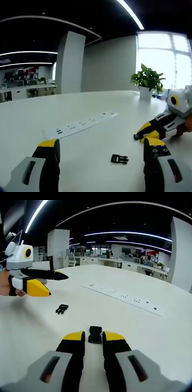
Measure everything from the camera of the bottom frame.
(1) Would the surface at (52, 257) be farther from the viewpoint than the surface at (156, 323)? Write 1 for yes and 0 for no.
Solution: 1
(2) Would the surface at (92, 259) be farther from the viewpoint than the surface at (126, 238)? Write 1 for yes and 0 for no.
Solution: 0
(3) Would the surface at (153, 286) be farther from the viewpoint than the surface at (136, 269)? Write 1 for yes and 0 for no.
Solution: 0
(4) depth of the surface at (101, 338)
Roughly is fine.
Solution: Approx. 12 centimeters
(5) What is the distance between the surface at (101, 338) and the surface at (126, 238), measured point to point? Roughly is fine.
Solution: Approx. 605 centimeters
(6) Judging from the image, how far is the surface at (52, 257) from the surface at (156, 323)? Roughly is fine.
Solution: Approx. 503 centimeters
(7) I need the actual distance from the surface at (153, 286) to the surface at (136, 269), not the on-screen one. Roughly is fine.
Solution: Approx. 184 centimeters
